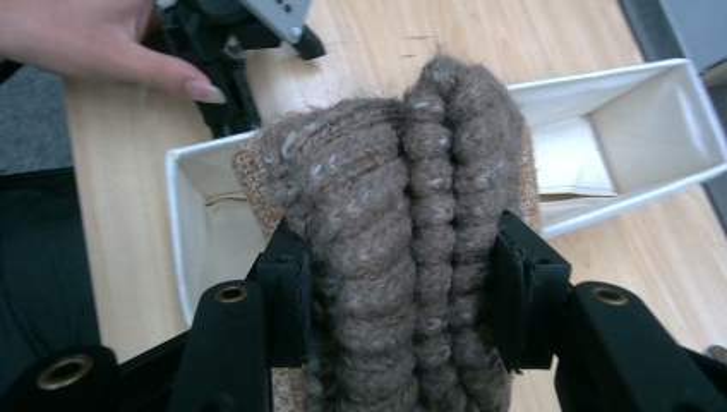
How far does the folded brown knitted cloth at x=403, y=232 lie from the point of view of this shot?
A: 8.0 centimetres
B: 12.9 centimetres
C: 3.1 centimetres
D: 5.0 centimetres
Answer: A
how far apart the bin at x=652, y=129 and pixel x=636, y=138
Answer in centimeters.
Answer: 1.5 centimetres
What's the range from the camera to the bin at x=652, y=129?
A: 33.1 centimetres
B: 70.1 centimetres
Answer: A
Along the camera's viewing axis, how much farther is pixel x=597, y=251 than pixel x=48, y=285?
A: 13.7 centimetres
B: 6.3 centimetres
Answer: B
Find the distance between pixel x=43, y=50 and the camera.
A: 10.2 centimetres
B: 49.1 centimetres
C: 22.4 centimetres
D: 4.6 centimetres
Answer: C
Find the depth of pixel x=407, y=234.
A: 4.0 centimetres
B: 5.7 centimetres
C: 2.8 centimetres
D: 8.1 centimetres
Answer: D
In this image, which is closer: pixel x=204, y=193 or pixel x=275, y=333?
A: pixel x=275, y=333
B: pixel x=204, y=193
Answer: A
